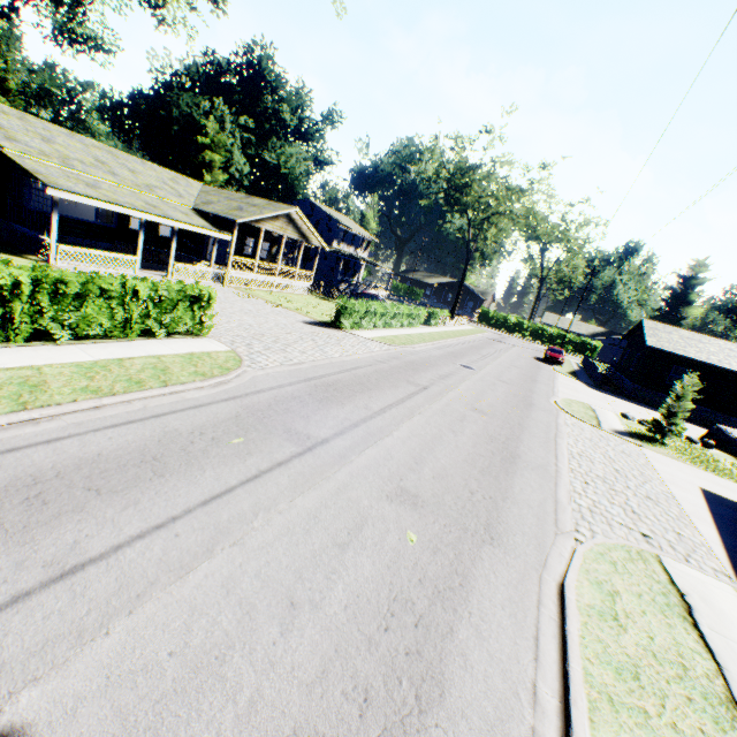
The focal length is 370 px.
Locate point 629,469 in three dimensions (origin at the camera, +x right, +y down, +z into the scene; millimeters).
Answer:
(9074, 3506, 12820)

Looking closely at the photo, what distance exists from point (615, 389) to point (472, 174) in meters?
26.9

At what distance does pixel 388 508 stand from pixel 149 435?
4.66 metres

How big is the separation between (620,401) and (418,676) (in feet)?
96.6

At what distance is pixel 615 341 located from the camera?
6731 centimetres

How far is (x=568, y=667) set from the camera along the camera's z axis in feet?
15.2

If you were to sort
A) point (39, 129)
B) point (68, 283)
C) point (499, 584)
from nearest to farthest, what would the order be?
point (499, 584)
point (68, 283)
point (39, 129)

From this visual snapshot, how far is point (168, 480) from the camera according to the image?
5875 mm

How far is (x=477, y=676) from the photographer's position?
14.1 ft

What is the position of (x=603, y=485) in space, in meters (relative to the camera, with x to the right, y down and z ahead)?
(6.86, 3.40, 10.73)

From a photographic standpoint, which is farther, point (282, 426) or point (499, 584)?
point (282, 426)

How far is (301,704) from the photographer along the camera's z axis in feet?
11.5

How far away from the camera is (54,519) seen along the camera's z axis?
15.2ft

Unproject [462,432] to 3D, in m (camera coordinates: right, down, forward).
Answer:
(2.97, 2.02, 11.66)

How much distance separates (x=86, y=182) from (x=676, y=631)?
27406 millimetres

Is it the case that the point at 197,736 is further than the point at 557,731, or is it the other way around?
the point at 557,731

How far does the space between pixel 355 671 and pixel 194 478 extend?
148 inches

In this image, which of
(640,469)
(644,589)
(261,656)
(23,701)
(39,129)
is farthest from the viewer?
(39,129)

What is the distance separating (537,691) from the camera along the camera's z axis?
170 inches

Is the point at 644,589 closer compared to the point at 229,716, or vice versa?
the point at 229,716

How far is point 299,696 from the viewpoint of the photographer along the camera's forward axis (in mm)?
3578

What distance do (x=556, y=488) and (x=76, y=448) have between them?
34.5 ft

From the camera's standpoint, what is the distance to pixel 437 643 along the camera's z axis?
179 inches
